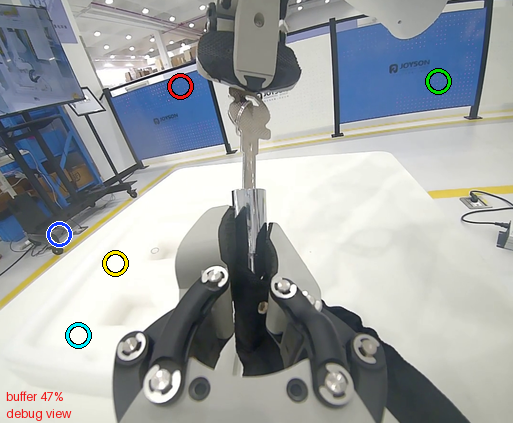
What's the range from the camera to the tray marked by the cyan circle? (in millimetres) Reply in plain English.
Looks like 185 mm.

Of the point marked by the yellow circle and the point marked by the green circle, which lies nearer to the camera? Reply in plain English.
That's the point marked by the yellow circle.

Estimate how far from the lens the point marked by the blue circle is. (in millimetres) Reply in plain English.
Its depth is about 2006 mm.

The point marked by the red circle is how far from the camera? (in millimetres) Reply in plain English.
Approximately 2970 mm.

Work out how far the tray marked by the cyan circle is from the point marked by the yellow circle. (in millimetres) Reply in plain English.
~107 mm

